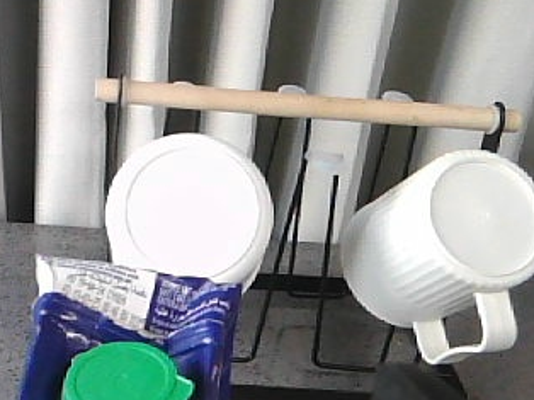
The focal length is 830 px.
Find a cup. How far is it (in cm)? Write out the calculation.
Position in the image: (458, 232)
Opposite edges: (405, 179), (512, 341)
Size in pixels = √((512 − 405)² + (341 − 179)²) = 194 px
Real size ≈ 9.7 cm
Depth = focal length × real size ÷ size in pixels = 830 × 9.7 ÷ 194 = 41.5 cm
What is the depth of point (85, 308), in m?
0.242
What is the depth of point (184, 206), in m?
0.420
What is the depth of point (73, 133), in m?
0.625
